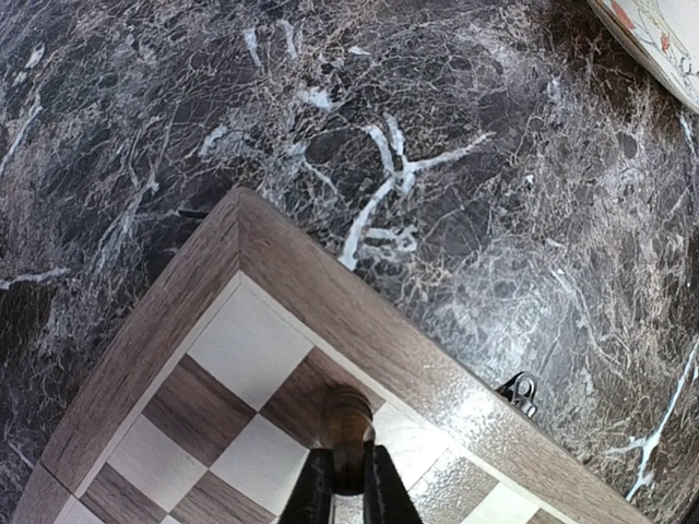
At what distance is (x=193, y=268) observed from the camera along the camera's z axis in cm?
11.5

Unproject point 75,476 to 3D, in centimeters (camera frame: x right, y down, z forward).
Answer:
(-10.5, 8.5, 10.7)

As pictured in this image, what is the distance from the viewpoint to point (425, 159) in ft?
0.488

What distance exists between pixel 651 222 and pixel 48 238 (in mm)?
307

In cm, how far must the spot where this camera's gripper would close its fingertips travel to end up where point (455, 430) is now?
4.8

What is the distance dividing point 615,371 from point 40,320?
0.282 metres

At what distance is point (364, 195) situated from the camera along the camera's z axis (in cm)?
14.6

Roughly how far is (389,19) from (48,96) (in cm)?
17.4

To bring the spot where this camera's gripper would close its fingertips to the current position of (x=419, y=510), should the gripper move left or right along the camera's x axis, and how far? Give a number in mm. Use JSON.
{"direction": "right", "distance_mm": 27}

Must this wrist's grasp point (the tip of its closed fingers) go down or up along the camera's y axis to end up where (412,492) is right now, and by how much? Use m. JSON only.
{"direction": "down", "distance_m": 0.030}

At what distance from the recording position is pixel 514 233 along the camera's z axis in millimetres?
150

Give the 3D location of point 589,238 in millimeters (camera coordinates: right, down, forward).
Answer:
(120, -12, 154)

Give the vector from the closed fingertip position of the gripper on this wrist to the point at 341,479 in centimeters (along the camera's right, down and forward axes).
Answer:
(-0.2, -0.2, -1.2)

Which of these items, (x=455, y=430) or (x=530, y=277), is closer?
(x=455, y=430)

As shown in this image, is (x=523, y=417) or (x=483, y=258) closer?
(x=523, y=417)

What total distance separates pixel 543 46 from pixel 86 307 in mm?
257

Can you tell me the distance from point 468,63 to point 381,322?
0.415ft

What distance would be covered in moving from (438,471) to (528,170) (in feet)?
0.432

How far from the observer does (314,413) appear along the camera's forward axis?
4.59 inches

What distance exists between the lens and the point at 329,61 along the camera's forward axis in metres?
0.148

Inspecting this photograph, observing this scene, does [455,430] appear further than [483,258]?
No

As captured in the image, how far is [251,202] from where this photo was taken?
0.386 ft

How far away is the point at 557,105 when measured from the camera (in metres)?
0.156

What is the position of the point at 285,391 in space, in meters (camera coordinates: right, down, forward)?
(-0.018, 0.041, 0.116)

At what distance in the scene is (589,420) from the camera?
150 millimetres
